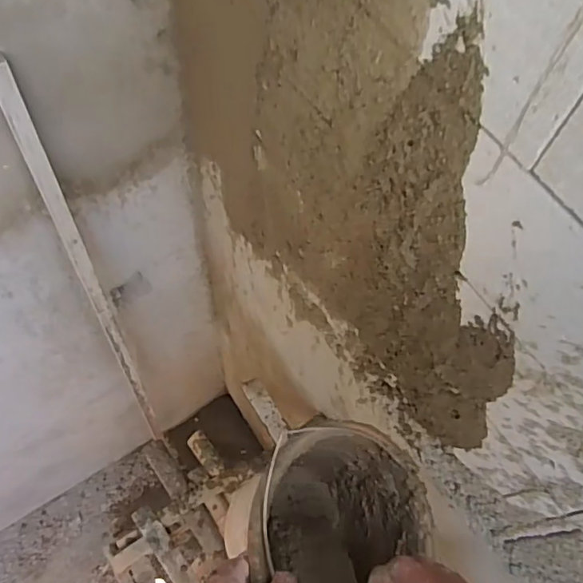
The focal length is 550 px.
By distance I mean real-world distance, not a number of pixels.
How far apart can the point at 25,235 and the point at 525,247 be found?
1247 millimetres

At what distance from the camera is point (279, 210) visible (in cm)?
125.7

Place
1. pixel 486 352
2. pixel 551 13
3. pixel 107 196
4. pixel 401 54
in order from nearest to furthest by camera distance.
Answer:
pixel 551 13 → pixel 401 54 → pixel 486 352 → pixel 107 196

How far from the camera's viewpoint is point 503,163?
649 millimetres

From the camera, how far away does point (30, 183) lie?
131.2cm

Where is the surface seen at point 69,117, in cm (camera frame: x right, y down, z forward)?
(-50.3, -38.1, 126.9)

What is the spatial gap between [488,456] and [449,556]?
44.3cm

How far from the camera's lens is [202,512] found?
4.943ft

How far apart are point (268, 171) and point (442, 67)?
601 millimetres

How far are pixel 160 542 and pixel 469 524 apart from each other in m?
0.841

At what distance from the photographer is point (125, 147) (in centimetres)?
143.6

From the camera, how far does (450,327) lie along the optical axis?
0.888 metres

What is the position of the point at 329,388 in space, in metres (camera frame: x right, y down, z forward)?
(0.106, 0.289, 1.573)

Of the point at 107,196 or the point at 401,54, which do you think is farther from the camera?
the point at 107,196

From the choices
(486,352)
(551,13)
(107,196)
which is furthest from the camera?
(107,196)

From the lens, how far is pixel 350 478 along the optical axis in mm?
709

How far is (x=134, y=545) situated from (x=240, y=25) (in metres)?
1.371

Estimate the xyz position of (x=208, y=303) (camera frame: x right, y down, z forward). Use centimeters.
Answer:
(-36.9, 6.7, 238.1)

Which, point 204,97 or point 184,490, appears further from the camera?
point 184,490

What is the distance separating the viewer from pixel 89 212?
1503 millimetres

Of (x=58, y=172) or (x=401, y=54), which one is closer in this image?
(x=401, y=54)

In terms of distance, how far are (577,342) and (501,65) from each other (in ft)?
1.042

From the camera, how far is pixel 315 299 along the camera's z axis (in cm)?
135.2
